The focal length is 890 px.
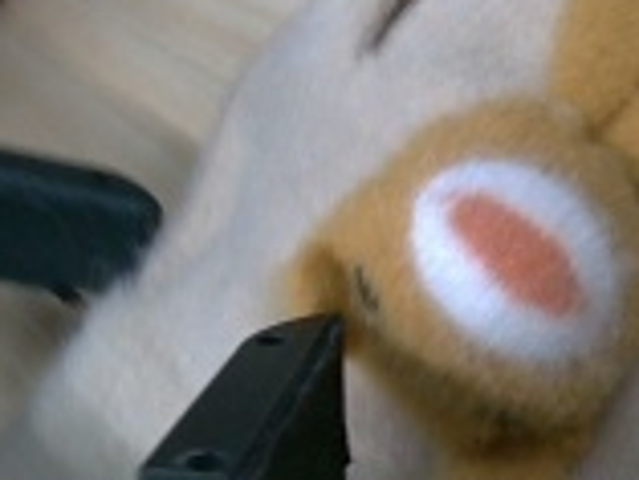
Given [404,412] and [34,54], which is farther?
[34,54]

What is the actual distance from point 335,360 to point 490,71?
54mm

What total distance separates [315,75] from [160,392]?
53mm

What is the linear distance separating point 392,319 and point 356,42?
6.5 centimetres

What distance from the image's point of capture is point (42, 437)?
0.470 feet

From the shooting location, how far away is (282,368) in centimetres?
8.3

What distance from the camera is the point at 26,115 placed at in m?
0.232

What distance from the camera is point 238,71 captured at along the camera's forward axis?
7.78 inches

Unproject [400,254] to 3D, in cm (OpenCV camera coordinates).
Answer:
(0.9, 0.2, 9.3)

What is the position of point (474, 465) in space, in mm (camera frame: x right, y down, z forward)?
(16, 24, 91)

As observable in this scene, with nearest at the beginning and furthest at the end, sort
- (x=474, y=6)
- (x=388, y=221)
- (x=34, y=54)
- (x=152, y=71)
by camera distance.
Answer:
(x=388, y=221) → (x=474, y=6) → (x=152, y=71) → (x=34, y=54)

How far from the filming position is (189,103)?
20.2 cm

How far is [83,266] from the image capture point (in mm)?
164

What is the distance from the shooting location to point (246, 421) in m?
0.074

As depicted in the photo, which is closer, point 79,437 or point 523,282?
point 523,282

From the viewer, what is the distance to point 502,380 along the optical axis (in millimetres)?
95
